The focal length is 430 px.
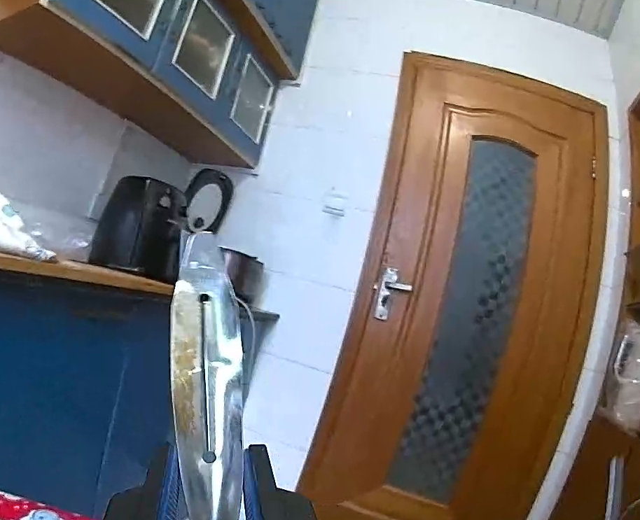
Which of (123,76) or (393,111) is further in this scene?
(393,111)

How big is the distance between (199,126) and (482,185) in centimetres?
98.3

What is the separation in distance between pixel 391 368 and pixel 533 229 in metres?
0.719

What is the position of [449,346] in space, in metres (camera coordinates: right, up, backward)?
(0.449, -0.272, -1.407)

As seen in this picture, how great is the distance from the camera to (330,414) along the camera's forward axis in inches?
56.41

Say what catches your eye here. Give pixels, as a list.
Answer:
- spoon (207, 367)

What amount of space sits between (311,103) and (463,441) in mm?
1376

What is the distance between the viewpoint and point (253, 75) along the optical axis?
58.90 inches

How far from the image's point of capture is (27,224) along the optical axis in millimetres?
1012

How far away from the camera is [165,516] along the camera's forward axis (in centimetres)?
7.8

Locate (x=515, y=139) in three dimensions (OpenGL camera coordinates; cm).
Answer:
(75.1, 47.4, -148.2)

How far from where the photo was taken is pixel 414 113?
1.574 m

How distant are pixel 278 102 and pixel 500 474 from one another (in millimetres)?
1632

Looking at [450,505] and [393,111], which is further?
[393,111]

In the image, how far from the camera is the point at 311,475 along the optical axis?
1397mm

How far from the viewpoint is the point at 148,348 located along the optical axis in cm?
88.5

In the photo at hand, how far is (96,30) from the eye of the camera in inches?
30.76

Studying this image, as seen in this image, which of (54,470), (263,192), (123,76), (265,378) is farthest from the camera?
(263,192)
